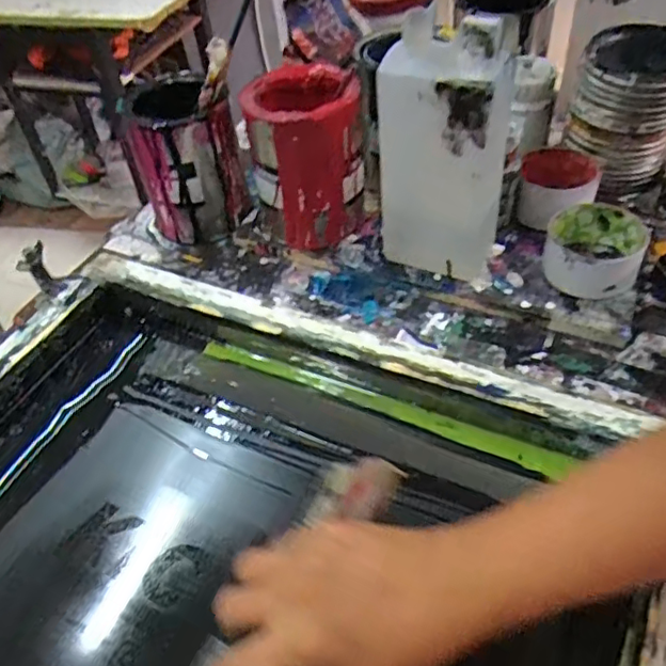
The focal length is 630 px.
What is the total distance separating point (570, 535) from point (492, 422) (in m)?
0.160

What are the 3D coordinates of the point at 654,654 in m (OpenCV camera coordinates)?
(0.174, 0.174, 0.339)

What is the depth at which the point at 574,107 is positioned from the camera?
630 millimetres

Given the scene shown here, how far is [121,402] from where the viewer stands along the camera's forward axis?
54.1cm

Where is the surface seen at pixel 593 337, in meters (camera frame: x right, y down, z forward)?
(0.225, 0.004, 0.541)

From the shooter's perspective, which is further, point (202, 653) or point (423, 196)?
point (423, 196)

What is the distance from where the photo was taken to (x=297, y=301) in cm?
60.8

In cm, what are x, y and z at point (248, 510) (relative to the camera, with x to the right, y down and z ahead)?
(-6.2, 13.1, 46.1)

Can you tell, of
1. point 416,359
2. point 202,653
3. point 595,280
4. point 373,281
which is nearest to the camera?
point 202,653

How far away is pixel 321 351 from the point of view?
519 mm

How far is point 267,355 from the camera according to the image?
21.73 inches

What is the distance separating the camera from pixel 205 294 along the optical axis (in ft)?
1.883

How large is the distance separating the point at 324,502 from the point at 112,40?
156.4 cm

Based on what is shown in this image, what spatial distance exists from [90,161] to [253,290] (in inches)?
56.92

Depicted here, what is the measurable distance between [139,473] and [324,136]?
32.6cm

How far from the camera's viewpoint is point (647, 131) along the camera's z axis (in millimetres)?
606

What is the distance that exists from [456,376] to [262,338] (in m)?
0.171

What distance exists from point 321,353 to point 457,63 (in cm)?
24.6

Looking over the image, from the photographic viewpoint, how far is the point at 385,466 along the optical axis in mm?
403

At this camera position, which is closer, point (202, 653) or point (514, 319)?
point (202, 653)

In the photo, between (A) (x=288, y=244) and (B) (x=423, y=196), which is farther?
(A) (x=288, y=244)

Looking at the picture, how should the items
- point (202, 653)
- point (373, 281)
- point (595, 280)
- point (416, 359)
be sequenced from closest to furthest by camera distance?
1. point (202, 653)
2. point (416, 359)
3. point (595, 280)
4. point (373, 281)

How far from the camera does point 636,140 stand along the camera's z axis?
0.613 m
